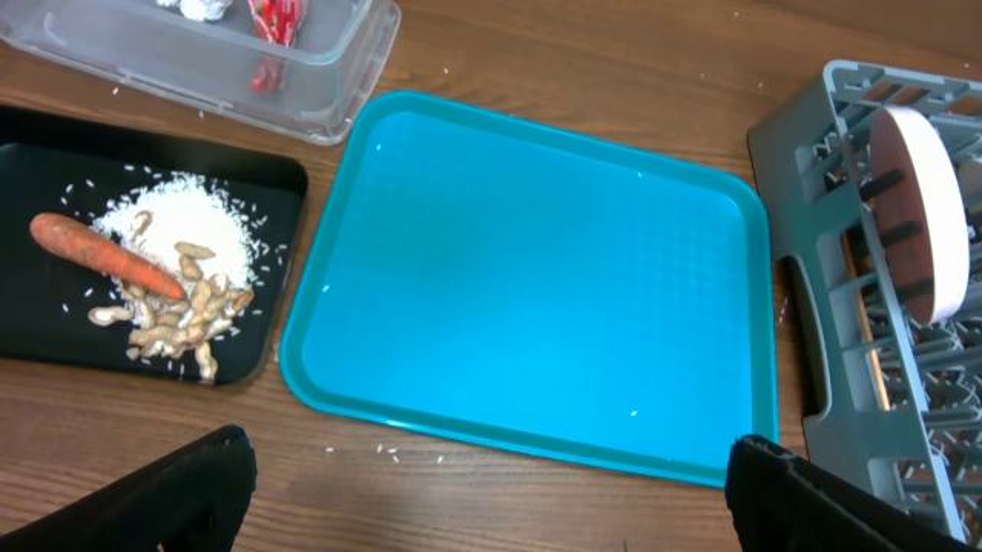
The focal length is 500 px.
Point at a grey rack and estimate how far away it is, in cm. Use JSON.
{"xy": [895, 430], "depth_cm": 36.1}
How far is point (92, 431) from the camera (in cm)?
34.3
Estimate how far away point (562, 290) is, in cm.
44.2
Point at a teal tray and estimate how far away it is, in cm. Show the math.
Pixel: (533, 316)
Opposite edges: (314, 240), (774, 338)
Apparent size = √((774 − 314)² + (338 − 240)²) = 470 px
Real size ≈ 41.0 cm
Distance from the camera = focal length × real size ÷ apparent size = 500 × 41.0 ÷ 470 = 43.6 cm
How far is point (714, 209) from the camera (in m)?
0.503
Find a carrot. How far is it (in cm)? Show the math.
Pixel: (59, 232)
Opposite edges: (32, 221), (184, 297)
Apparent size = √((184 − 32)² + (297 − 221)²) = 170 px
Real size ≈ 11.7 cm
Distance from the camera = focal length × real size ÷ apparent size = 500 × 11.7 ÷ 170 = 34.4 cm
